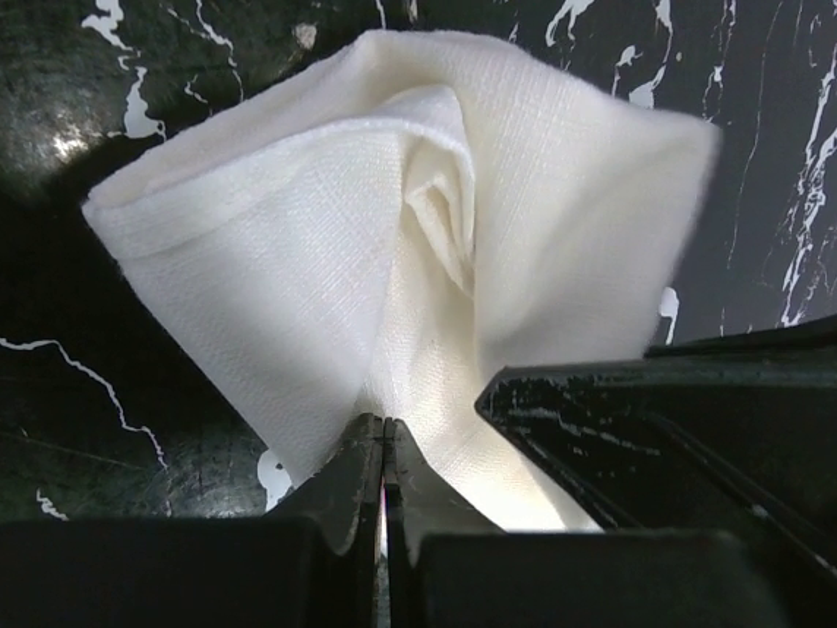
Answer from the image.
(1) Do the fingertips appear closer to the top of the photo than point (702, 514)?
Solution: Yes.
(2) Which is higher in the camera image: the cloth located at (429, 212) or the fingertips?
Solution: In the camera image, the cloth located at (429, 212) appears higher than the fingertips.
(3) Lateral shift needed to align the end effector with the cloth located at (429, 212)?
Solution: Something like 0.009 meters to the right.
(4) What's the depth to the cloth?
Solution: Approximately 0.126 meters.
